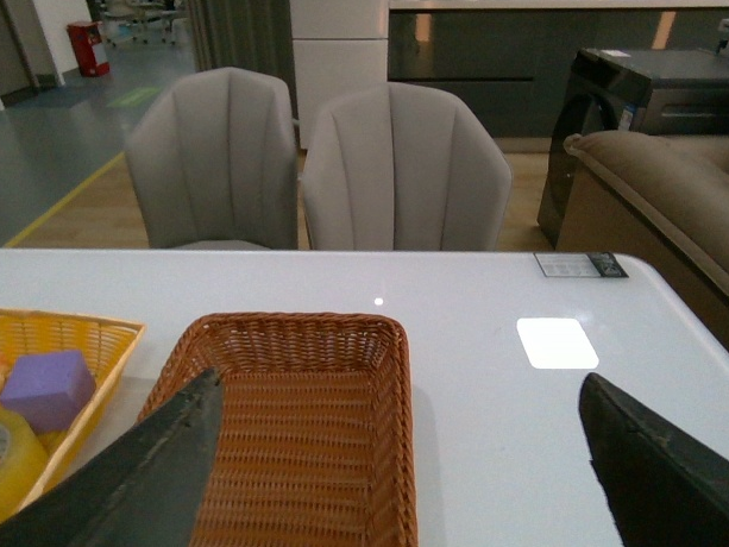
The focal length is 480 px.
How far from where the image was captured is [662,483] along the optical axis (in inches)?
2.96

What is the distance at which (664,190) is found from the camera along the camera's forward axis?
1191 millimetres

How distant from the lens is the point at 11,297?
2.331 ft

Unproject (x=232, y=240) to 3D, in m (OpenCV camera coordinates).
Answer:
(-0.400, -0.099, 1.434)

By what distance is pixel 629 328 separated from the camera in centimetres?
66.4

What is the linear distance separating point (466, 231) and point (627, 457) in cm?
106.1

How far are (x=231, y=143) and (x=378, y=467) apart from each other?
3.522ft

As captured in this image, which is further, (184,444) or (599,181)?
(599,181)

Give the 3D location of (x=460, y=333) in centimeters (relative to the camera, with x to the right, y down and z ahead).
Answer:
(13.1, 8.2, 64.3)

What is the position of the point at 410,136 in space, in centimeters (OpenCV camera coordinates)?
(10.7, -31.6, 109.6)

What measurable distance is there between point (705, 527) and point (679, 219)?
1.263 meters

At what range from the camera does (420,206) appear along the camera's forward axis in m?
1.149

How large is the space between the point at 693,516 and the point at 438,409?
467mm

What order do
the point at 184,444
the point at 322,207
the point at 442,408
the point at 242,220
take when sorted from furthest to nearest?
the point at 242,220 → the point at 322,207 → the point at 442,408 → the point at 184,444

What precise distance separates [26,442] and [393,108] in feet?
3.044

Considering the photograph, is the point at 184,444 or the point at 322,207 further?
the point at 322,207

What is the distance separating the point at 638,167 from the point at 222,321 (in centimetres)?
124.7

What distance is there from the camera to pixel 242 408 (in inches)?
20.12

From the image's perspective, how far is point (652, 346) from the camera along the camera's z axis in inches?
24.91

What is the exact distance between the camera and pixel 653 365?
0.601 m

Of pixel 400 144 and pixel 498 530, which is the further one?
pixel 400 144

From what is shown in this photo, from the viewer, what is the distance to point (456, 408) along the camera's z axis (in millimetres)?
524

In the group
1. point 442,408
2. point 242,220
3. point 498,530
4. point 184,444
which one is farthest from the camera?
point 242,220
